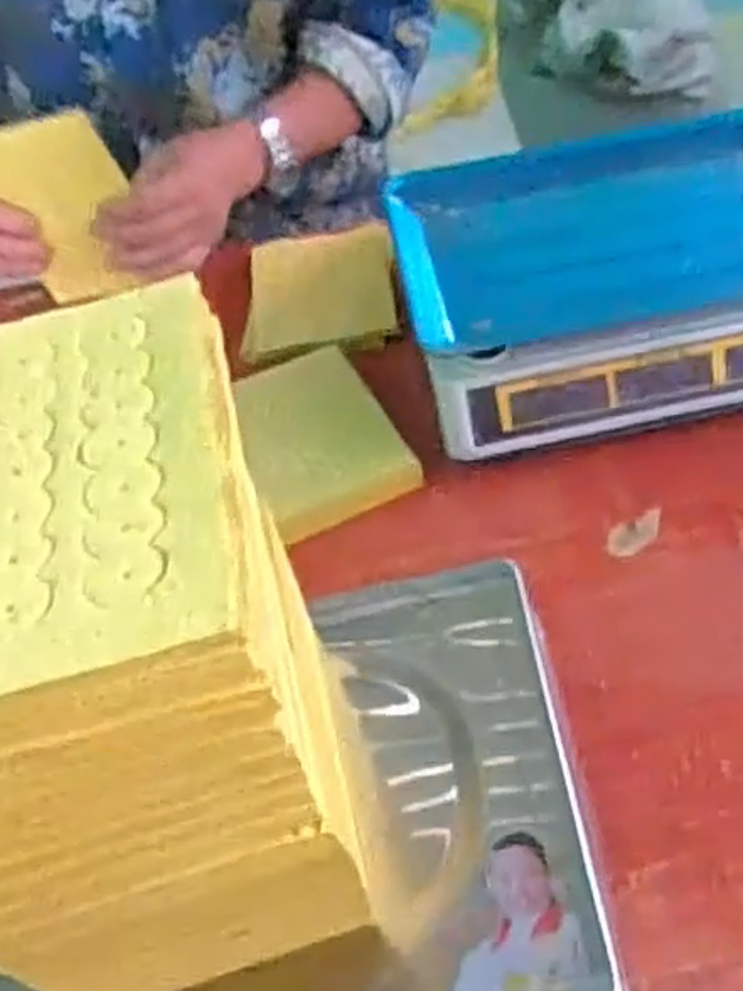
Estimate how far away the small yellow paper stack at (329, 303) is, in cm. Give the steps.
Opposite edges: (239, 348), (399, 319)
True size ~ 13.9 cm
Size in pixels = sqrt((399 - 239)**2 + (348 - 319)**2) = 163 px
Focal length ~ 1030 px
Distance from the camera = focal length * true size / size in pixels = 1030 * 13.9 / 163 = 87.8 cm
